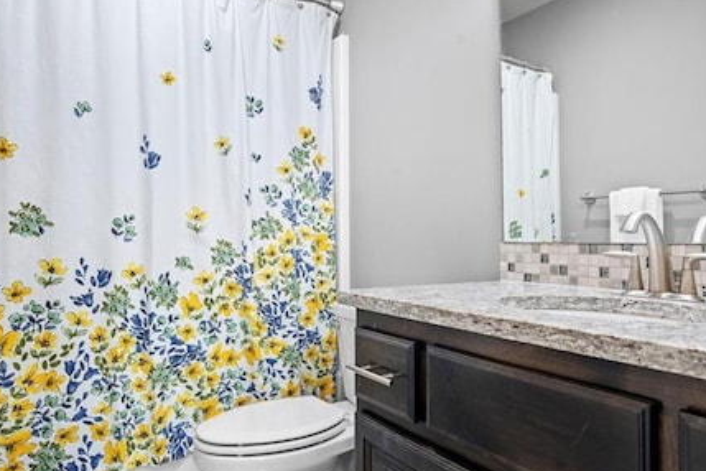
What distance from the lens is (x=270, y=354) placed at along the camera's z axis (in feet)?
7.01

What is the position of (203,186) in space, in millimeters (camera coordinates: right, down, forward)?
(-547, -177, 2044)

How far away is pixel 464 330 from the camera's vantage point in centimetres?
87

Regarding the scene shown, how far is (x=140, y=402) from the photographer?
1.91m

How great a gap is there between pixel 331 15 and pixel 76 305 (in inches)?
59.2

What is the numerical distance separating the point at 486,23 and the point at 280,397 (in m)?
1.55

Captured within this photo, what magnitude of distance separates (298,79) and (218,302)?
95 cm

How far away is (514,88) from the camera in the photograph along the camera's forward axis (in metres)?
1.54

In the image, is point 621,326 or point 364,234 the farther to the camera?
point 364,234

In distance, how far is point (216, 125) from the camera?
208 centimetres

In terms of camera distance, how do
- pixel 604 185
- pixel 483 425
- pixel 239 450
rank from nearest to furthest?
pixel 483 425 → pixel 604 185 → pixel 239 450

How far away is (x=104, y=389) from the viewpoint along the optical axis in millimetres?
1857

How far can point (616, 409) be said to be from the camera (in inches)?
24.3

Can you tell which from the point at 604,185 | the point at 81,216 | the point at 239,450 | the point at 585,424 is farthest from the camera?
the point at 81,216

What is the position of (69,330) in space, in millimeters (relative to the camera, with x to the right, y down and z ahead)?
(-912, 310, 1817)

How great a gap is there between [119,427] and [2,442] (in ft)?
1.05

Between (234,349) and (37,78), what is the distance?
1.11 metres

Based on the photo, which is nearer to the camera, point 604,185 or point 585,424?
point 585,424

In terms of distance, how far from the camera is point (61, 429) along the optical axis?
1795 millimetres

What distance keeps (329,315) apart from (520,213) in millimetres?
1028

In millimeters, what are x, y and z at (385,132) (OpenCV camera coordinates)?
(128, -386, 2025)

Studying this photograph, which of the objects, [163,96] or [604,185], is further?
[163,96]

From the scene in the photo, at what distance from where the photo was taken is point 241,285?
82.4 inches
